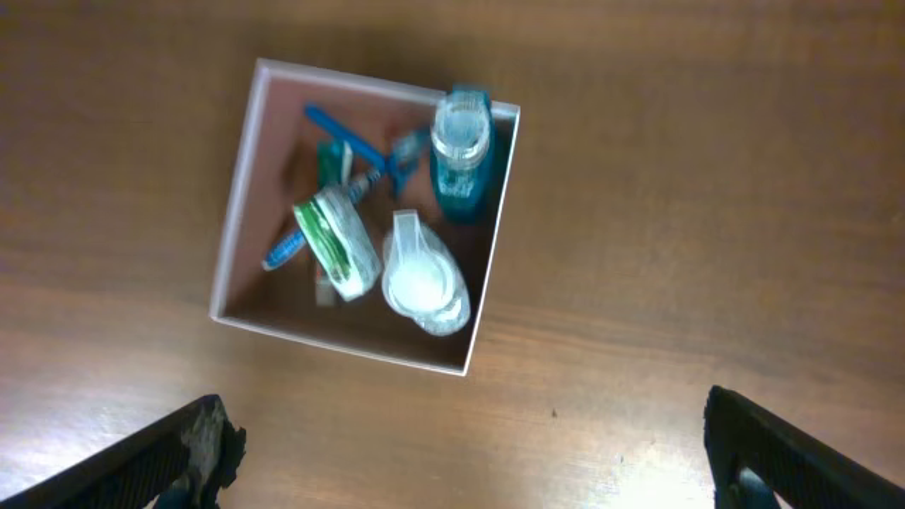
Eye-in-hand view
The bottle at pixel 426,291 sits 6.6 in from the gripper's fingertips.
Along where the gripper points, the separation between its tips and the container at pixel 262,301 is 11.0 in.
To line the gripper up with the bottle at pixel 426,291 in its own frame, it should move 0.5 in left and 2.3 in down.
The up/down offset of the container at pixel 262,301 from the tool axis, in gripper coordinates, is 5.4 in down.
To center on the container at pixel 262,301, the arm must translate left.
